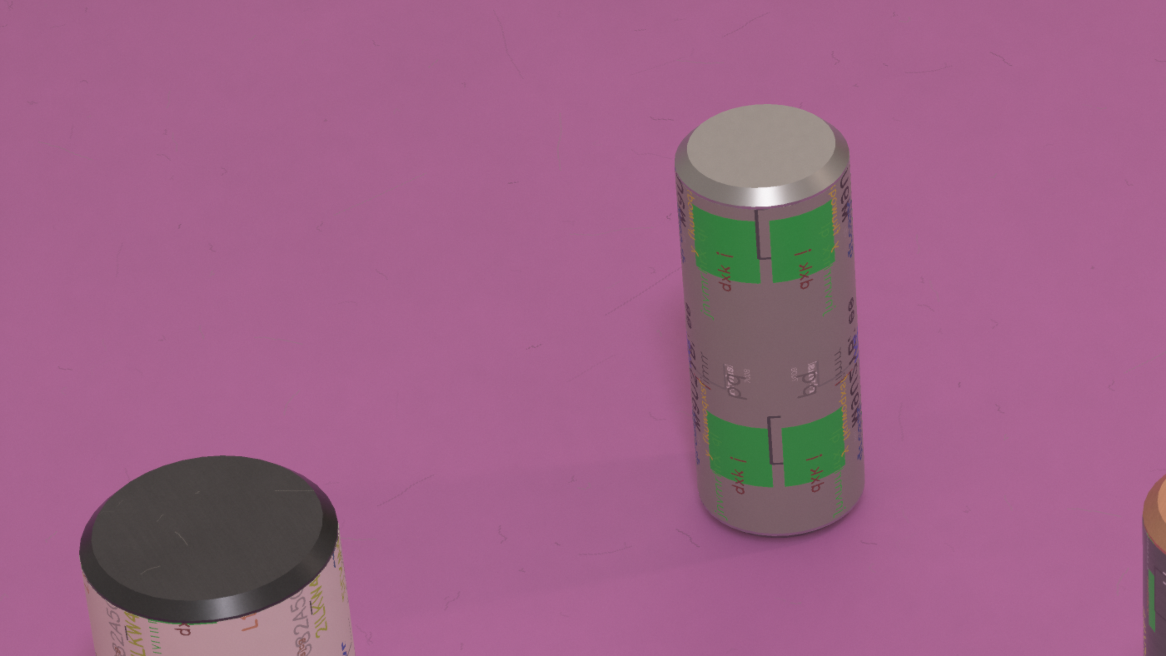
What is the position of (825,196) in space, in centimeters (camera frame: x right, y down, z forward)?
(7.3, -4.0, 150.4)

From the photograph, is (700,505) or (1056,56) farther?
(1056,56)

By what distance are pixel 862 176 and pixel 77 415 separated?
287 mm

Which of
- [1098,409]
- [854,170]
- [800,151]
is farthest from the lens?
[854,170]

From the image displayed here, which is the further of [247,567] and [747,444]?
[747,444]

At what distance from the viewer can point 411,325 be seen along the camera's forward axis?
5.520ft

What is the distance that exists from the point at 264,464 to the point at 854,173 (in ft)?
1.17

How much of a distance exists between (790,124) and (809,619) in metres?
0.15

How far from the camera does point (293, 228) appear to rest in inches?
68.24

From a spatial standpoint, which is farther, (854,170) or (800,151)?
(854,170)

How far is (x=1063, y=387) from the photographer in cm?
163.0

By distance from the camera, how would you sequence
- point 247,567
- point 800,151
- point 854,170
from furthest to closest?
1. point 854,170
2. point 800,151
3. point 247,567

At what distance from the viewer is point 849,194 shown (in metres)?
1.52

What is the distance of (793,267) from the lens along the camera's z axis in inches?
59.51

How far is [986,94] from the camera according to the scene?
5.807 feet

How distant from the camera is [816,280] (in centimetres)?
151.8

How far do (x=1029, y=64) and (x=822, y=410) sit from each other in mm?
278

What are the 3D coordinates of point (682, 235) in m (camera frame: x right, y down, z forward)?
(0.030, -0.028, 1.527)

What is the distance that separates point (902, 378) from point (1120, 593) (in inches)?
5.17

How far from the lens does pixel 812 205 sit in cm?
150.2

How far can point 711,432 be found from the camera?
155.9 cm

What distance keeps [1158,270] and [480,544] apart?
0.849 feet

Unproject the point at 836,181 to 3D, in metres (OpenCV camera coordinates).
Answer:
(0.076, -0.044, 1.506)
